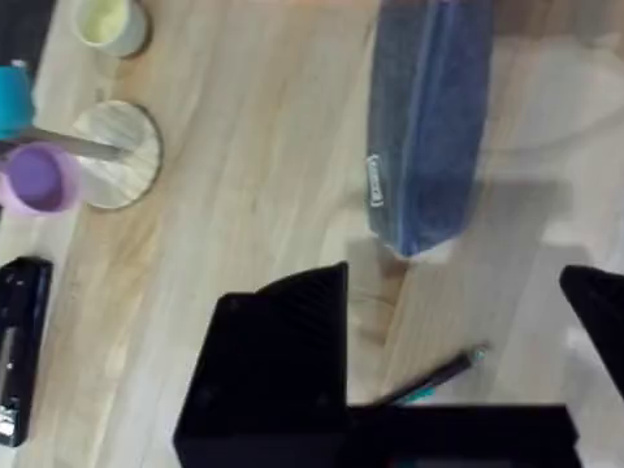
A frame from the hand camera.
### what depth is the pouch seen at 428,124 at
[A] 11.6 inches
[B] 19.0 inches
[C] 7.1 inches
A

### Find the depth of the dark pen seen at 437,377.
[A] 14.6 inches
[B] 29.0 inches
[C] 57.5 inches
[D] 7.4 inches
A

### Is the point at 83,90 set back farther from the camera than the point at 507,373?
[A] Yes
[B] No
A

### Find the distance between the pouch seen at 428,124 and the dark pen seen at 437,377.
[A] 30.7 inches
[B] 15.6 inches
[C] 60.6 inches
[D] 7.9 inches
D

